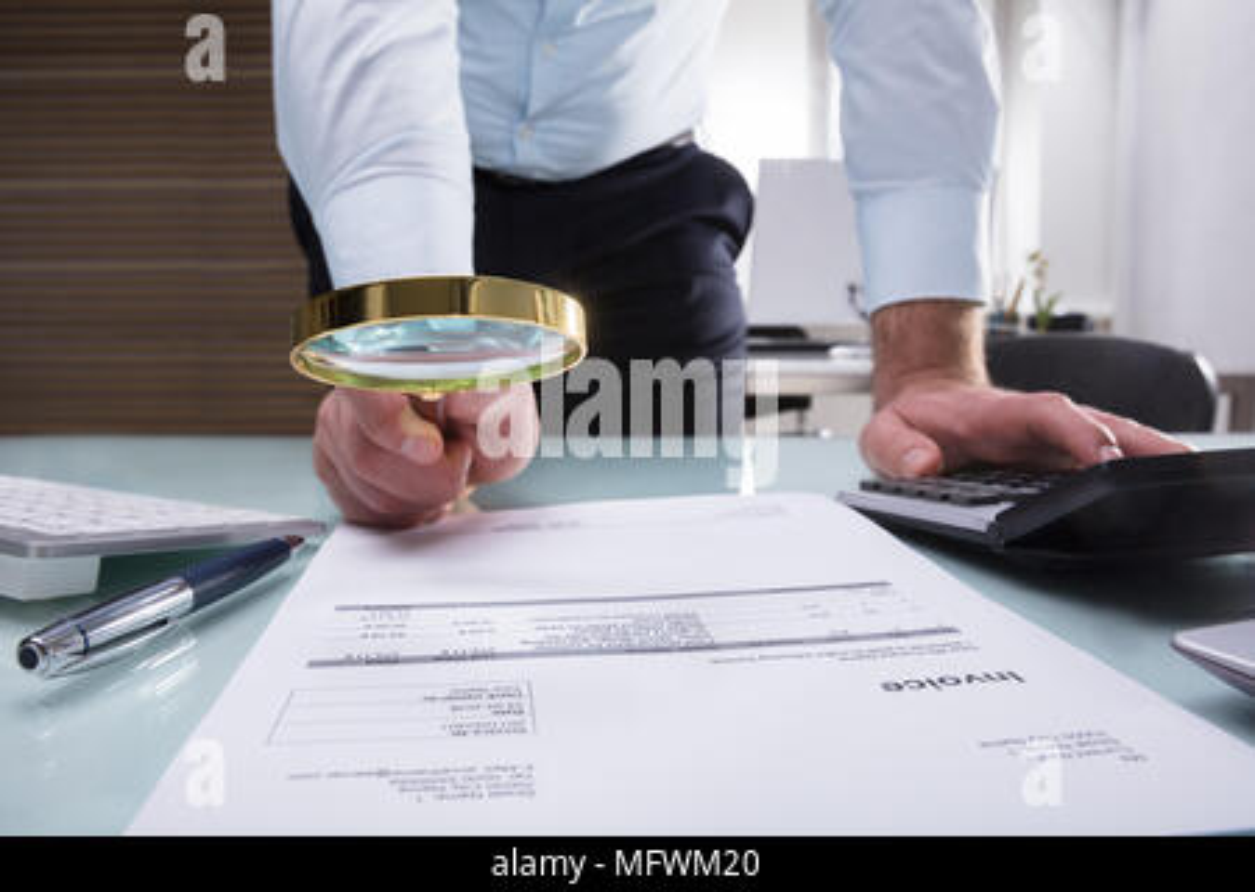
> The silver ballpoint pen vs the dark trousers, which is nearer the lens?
The silver ballpoint pen is closer.
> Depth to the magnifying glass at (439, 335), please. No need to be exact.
About 18 inches from the camera.
